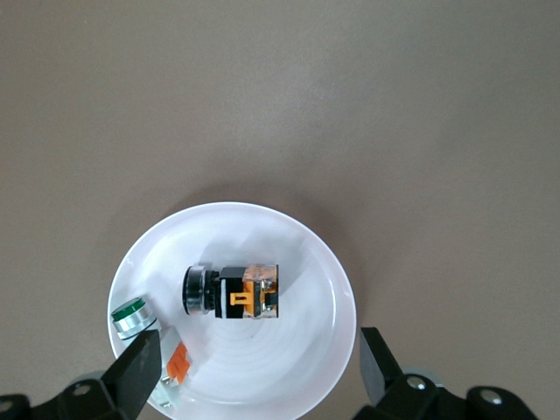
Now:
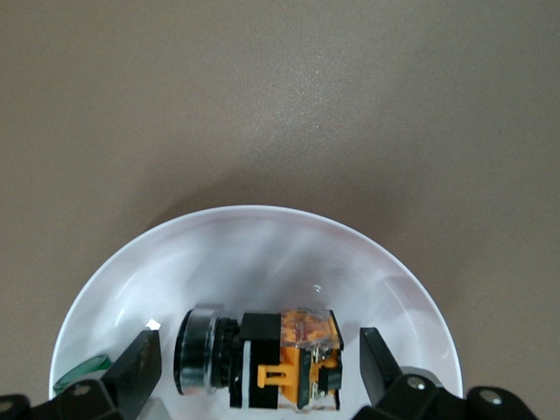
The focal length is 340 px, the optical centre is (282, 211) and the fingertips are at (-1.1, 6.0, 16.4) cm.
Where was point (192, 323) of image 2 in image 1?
[191, 273]
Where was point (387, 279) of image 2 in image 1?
[311, 246]
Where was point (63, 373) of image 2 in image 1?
[113, 309]
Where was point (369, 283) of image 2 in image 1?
[301, 249]
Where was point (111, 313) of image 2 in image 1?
[141, 272]
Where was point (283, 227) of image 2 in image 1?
[249, 215]
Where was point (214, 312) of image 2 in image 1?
[204, 267]
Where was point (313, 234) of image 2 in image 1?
[268, 219]
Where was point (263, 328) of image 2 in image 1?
[233, 272]
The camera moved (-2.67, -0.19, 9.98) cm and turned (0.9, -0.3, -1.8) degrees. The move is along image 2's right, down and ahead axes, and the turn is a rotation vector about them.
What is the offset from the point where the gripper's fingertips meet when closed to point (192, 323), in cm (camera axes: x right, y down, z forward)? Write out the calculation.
In image 1: (191, 273)
Lens distortion: small
Without the rotation = (191, 273) rotated by (-0.9, 0.3, 1.8) degrees = (191, 276)
Disparity in y = 276 - 323 = -47 px
Pixels from centre = 276 - 211 = 65 px
Depth = (focal length * move down - pixels from centre * move ahead) / disparity = (340 * (-0.19) - 65 * 9.98) / (-47) = (-64.6 - 648.7) / (-47) = -713.3 / (-47) = 15.2 cm
Right of the camera = (x - centre x) * depth / focal length = (192 - 282) * 15.2 / 340 = -4.0 cm
Down from the camera = (y - centre y) * depth / focal length = (323 - 211) * 15.2 / 340 = 5.0 cm
Offset = (right, down, depth) - fingertips = (-4.0, 5.0, 15.2) - (-1.1, 6.0, 16.4) = (-2.9, -1.0, -1.2) cm
Between the fingers? maybe
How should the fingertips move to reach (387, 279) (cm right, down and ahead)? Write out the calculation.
In image 1: (311, 246)
Lens distortion: small
Without the rotation = (311, 246) rotated by (-0.9, 0.3, 1.8) degrees = (312, 252)
Disparity in x = 312 - 387 = -75 px
Pixels from centre = 312 - 282 = 30 px
Depth = (focal length * move right - pixels from centre * move ahead) / disparity = (340 * (-2.67) - 30 * 9.98) / (-75) = (-907.8 - 299.4) / (-75) = -1207.2 / (-75) = 16.1 cm
Right of the camera = (x - centre x) * depth / focal length = (387 - 282) * 16.1 / 340 = 5.0 cm
Down from the camera = (y - centre y) * depth / focal length = (279 - 211) * 16.1 / 340 = 3.2 cm
Offset = (right, down, depth) - fingertips = (5.0, 3.2, 16.1) - (-1.1, 6.0, 16.4) = (6.1, -2.8, -0.3) cm
Between the fingers? no
